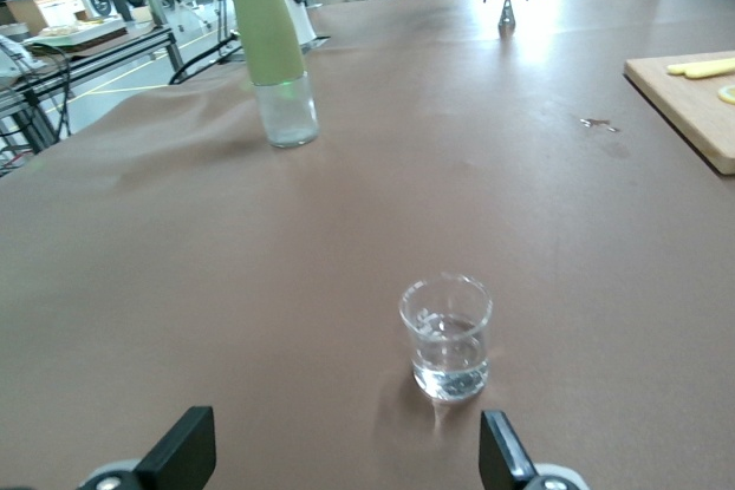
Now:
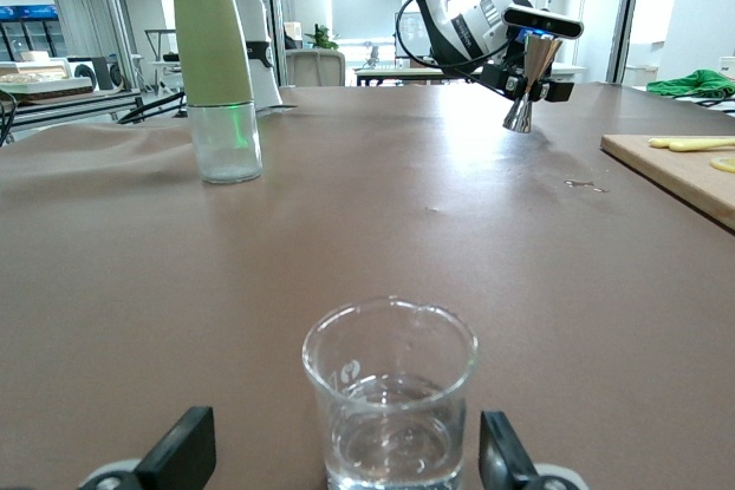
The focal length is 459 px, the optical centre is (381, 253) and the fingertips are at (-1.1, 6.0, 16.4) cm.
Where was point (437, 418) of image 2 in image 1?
[473, 337]
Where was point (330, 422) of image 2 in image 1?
[413, 341]
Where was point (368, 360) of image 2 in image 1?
[432, 306]
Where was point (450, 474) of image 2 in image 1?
[482, 363]
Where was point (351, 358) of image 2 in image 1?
[422, 307]
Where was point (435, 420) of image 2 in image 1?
[472, 338]
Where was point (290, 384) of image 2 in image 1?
[378, 317]
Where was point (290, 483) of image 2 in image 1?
[392, 376]
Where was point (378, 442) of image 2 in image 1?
[440, 351]
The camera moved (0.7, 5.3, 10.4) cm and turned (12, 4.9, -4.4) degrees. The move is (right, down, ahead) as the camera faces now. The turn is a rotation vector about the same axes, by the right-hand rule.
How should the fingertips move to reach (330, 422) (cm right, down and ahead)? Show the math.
Same point in image 1: (413, 341)
Lens distortion: small
Corrected for the turn = (413, 341) rotated by (-12, -4.9, 4.4) degrees = (363, 447)
Shift in x = 363 - 330 = 33 px
Pixels from centre = 363 - 381 = -18 px
Depth = (focal length * move right - pixels from centre * move ahead) / shift = (459 * 0.7 - (-18) * 10.4) / 33 = (321.3 - (-187.2)) / 33 = 508.5 / 33 = 15.4 cm
Right of the camera = (x - centre x) * depth / focal length = (330 - 381) * 15.4 / 459 = -1.7 cm
Down from the camera = (y - centre y) * depth / focal length = (422 - 253) * 15.4 / 459 = 5.7 cm
From the fingertips = (right, down, depth) - fingertips = (-1.7, 5.7, 15.4) - (-1.1, 6.0, 16.4) = (-0.6, -0.3, -1.0) cm
If I closed now, would that point be between the fingertips? yes
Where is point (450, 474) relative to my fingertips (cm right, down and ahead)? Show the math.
Same point in image 1: (482, 363)
Lens distortion: small, but the shift is too small to rely on once the turn is undone
Depth by eye ≈ 14.6 cm
Right of the camera = (x - centre x) * depth / focal length = (450 - 381) * 14.6 / 459 = 2.2 cm
Down from the camera = (y - centre y) * depth / focal length = (474 - 253) * 14.6 / 459 = 7.0 cm
From the fingertips = (right, down, depth) - fingertips = (2.2, 7.0, 14.6) - (-1.1, 6.0, 16.4) = (3.3, 1.0, -1.8) cm
If I closed now, would that point be between the fingertips? maybe
